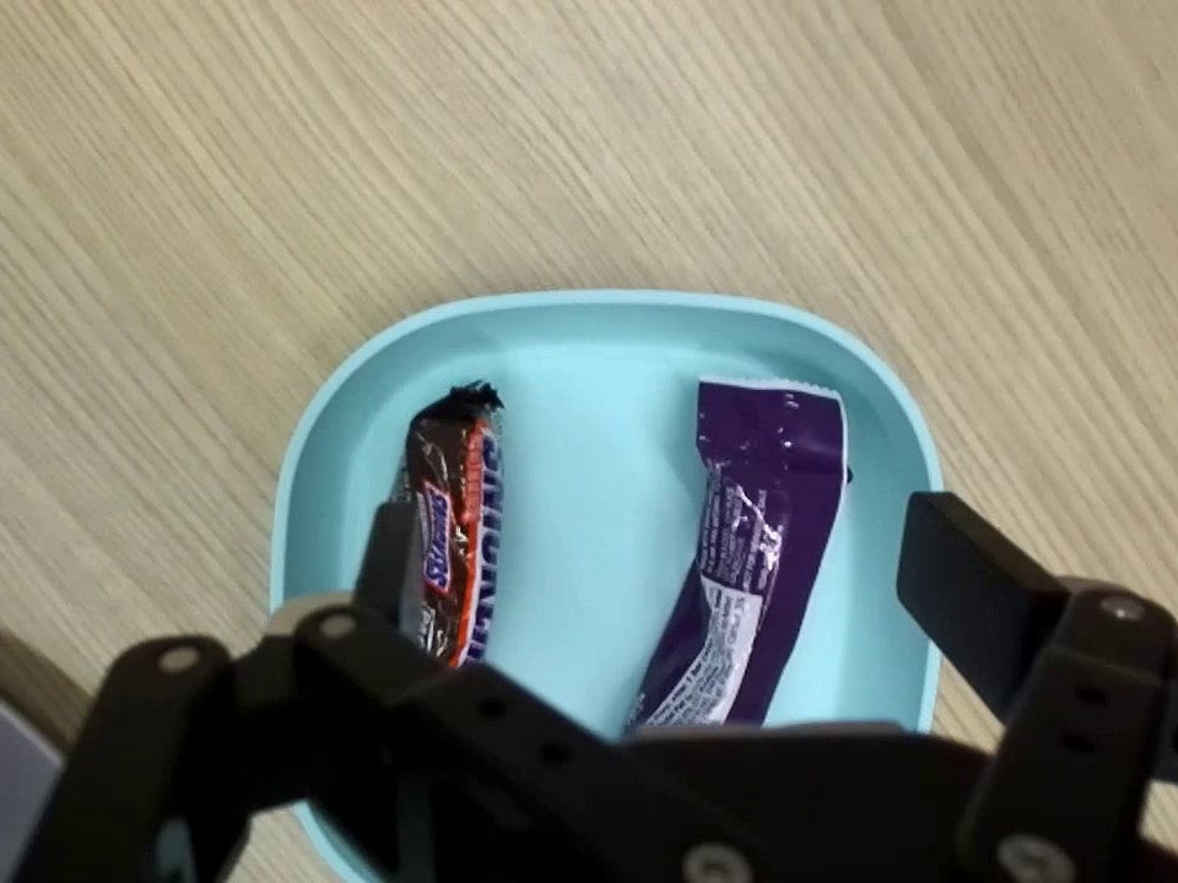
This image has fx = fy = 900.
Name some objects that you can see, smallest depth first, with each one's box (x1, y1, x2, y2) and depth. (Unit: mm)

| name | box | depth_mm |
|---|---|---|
| brown snickers bar | [398, 383, 502, 667] | 247 |
| purple candy wrapper | [629, 379, 848, 726] | 253 |
| light blue tray | [270, 291, 941, 736] | 271 |

